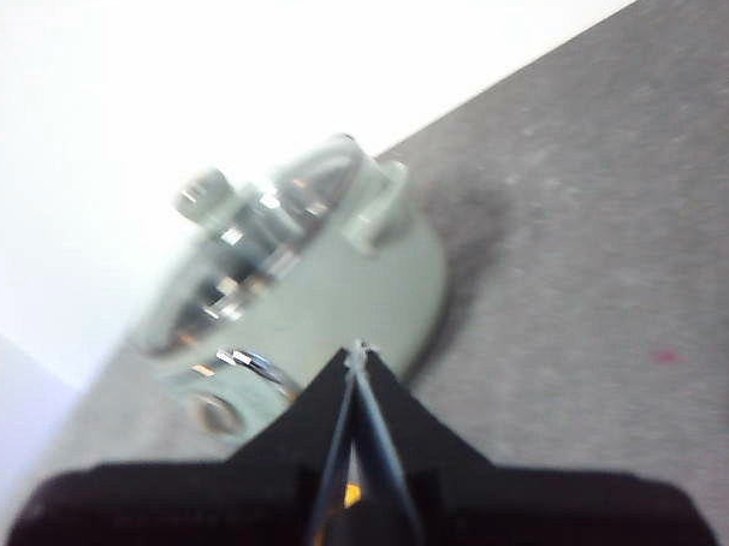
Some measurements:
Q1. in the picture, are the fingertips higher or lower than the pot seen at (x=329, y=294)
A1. lower

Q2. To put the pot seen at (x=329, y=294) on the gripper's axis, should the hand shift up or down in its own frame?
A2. down

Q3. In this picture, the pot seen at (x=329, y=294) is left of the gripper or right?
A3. left

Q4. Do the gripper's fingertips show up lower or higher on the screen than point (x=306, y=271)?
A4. lower

